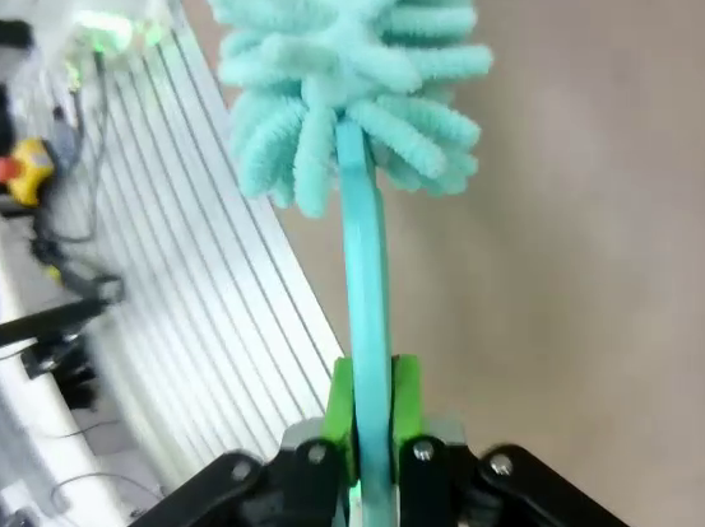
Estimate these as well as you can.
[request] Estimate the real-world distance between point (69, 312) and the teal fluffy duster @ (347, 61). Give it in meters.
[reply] Roughly 0.473 m.
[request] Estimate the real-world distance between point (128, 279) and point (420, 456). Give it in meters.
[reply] Roughly 0.608 m.
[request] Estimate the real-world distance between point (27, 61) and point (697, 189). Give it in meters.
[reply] Roughly 0.964 m.
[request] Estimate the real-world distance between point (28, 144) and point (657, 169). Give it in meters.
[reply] Roughly 0.803 m.
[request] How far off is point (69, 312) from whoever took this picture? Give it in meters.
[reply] That's 0.439 m.
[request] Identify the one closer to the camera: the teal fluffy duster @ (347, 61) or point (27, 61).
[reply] Pretty sure it's the teal fluffy duster @ (347, 61).
